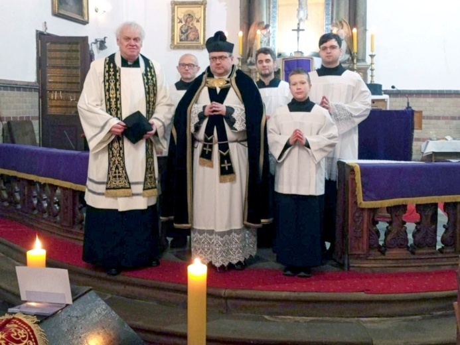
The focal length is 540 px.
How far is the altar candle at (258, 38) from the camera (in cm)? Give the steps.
Endpoints: (258, 29), (257, 49)
True size ≈ 31.9 cm
Size in the image = √((258 - 257)² + (49 - 29)²) = 20 px
Distance from the camera = focal length · true size / size in the image = 540 · 31.9 / 20 = 861.3 cm
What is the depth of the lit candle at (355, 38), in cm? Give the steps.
Endpoints: (354, 27), (354, 53)
True size ≈ 35.5 cm
Size in the image = 53 - 27 = 26 px
Distance from the camera = focal length · true size / size in the image = 540 · 35.5 / 26 = 737.3 cm
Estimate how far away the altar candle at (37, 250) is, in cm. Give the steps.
Endpoints: (37, 234), (36, 267)
True size ≈ 13.3 cm
Size in the image = √((37 - 36)² + (267 - 234)²) = 33 px
Distance from the camera = focal length · true size / size in the image = 540 · 13.3 / 33 = 217.6 cm
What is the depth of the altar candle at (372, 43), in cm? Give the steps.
Endpoints: (372, 32), (372, 52)
True size ≈ 31.9 cm
Size in the image = 52 - 32 = 20 px
Distance from the camera = focal length · true size / size in the image = 540 · 31.9 / 20 = 861.3 cm
